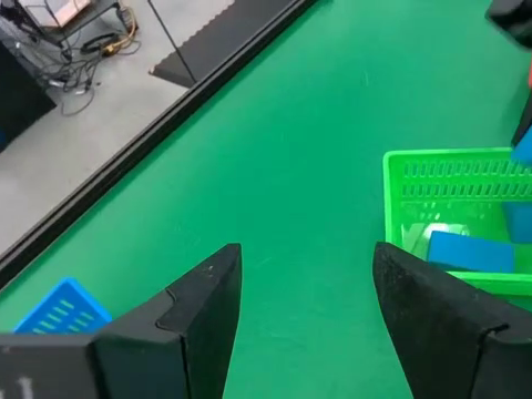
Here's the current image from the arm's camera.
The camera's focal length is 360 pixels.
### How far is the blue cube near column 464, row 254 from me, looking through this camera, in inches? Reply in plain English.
Relative to the camera, the blue cube near column 464, row 254 sits at a depth of 10.9 inches.

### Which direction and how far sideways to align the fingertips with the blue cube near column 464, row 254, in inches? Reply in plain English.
The lateral move that lines the hand up with the blue cube near column 464, row 254 is 5.4 inches to the right.

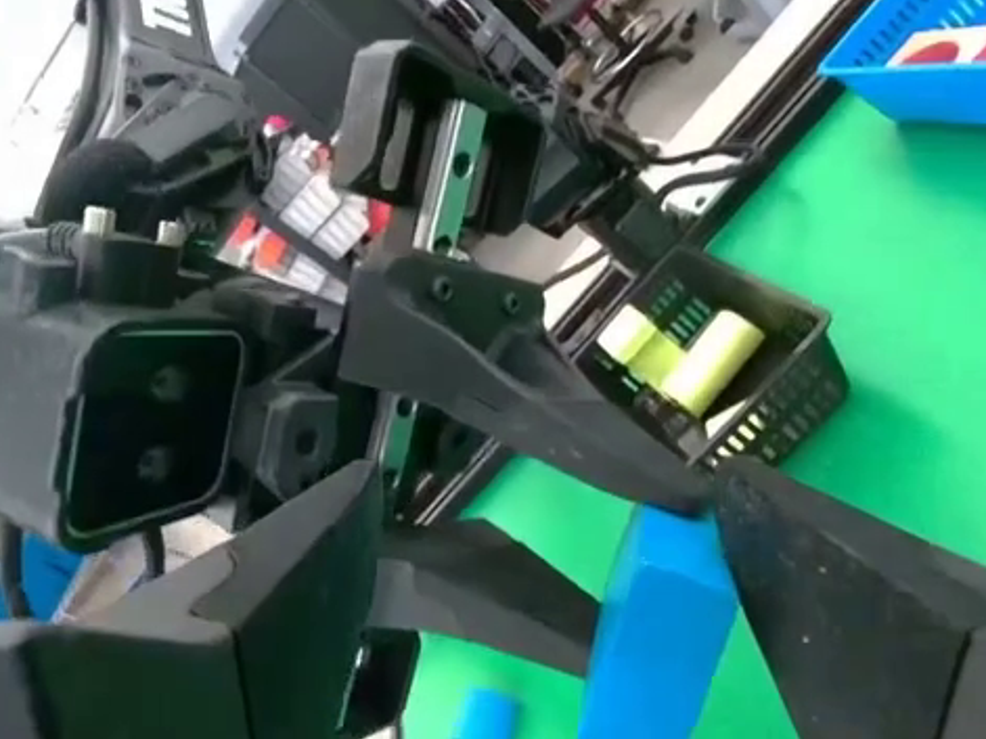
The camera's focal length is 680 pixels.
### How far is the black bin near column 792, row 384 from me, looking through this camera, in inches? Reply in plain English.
Relative to the camera, the black bin sits at a depth of 11.9 inches.

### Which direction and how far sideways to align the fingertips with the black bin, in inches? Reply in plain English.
The lateral move that lines the hand up with the black bin is 5.1 inches to the right.

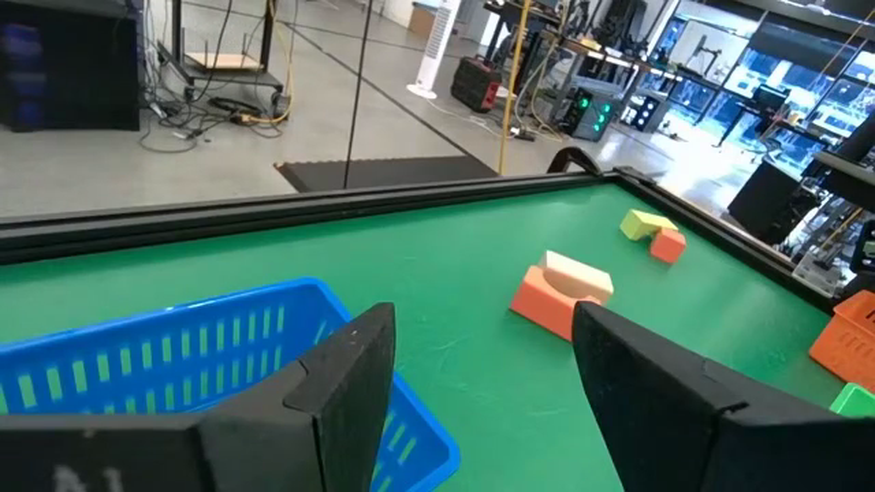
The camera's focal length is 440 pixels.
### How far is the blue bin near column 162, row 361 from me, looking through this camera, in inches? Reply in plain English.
Relative to the camera, the blue bin sits at a depth of 7.3 inches.

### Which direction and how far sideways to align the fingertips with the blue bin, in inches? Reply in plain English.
The lateral move that lines the hand up with the blue bin is 5.0 inches to the left.

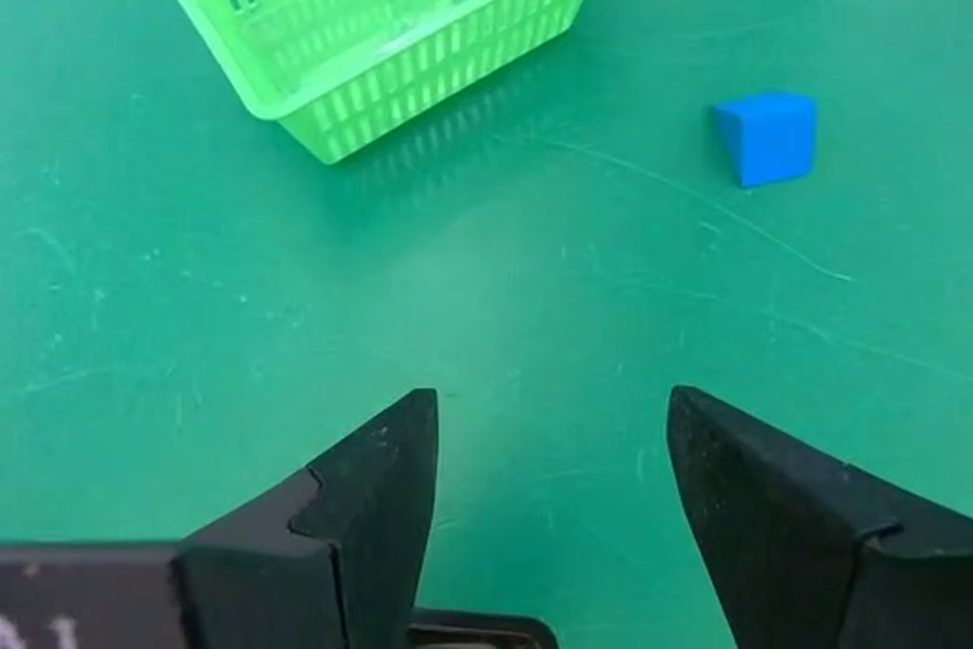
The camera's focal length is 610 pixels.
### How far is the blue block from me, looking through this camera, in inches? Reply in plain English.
Relative to the camera, the blue block sits at a depth of 9.0 inches.

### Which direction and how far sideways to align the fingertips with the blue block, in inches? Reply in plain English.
The lateral move that lines the hand up with the blue block is 3.6 inches to the right.

